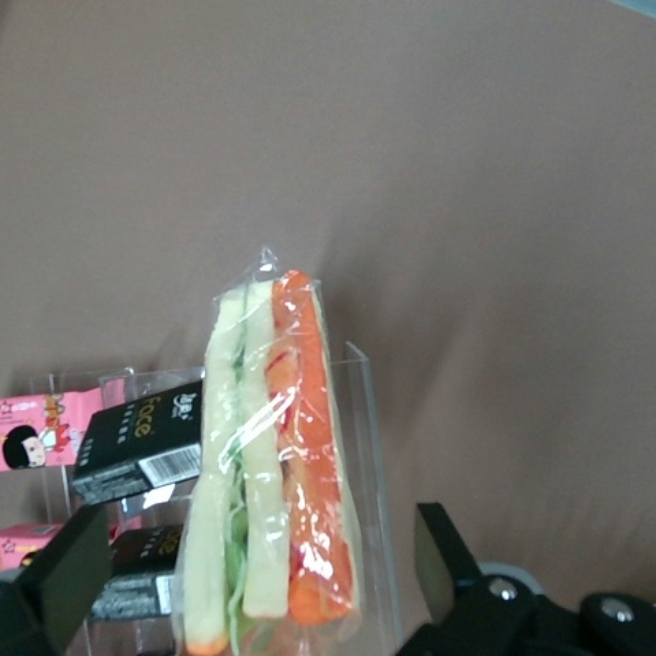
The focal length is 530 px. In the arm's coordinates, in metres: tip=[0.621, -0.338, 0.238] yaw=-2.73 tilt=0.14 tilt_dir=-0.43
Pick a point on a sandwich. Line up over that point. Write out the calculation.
Sandwich: at (267, 479)
Spot straight below the gripper: (273, 494)
Gap right in the picture: about -0.003 m
Gap up in the picture: about 0.003 m
Picture right, in the arm's axes = (cos(yaw), sin(yaw)) = (cos(-2.73), sin(-2.73)) = (-0.916, -0.400)
Picture up, in the arm's axes = (-sin(yaw), cos(yaw)) = (0.400, -0.916)
Move = gap right * picture right + gap up * picture up = -0.003 * (-0.916, -0.400) + 0.003 * (0.400, -0.916) = (0.004, -0.002) m
New position = tip + move = (0.621, -0.338) + (0.004, -0.002) = (0.625, -0.340) m
Distance to move = sqrt(0.004^2 + (-0.002)^2) = 0.004 m
Already lined up (within 0.02 m)? 0.004 < 0.02, so yes
